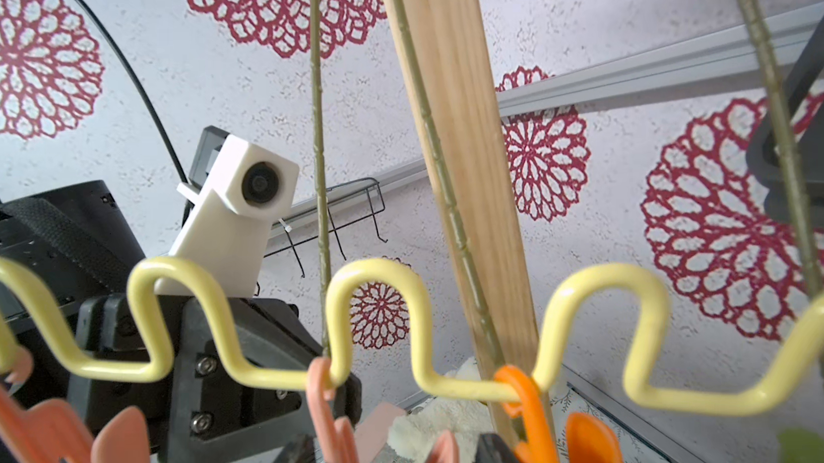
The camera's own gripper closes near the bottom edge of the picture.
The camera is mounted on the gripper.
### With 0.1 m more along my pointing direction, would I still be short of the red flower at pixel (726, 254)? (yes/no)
Yes

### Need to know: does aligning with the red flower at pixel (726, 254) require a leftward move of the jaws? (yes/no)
No

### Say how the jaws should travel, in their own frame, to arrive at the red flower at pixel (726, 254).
0.310 m to the right, 0.048 m down, 0.227 m forward

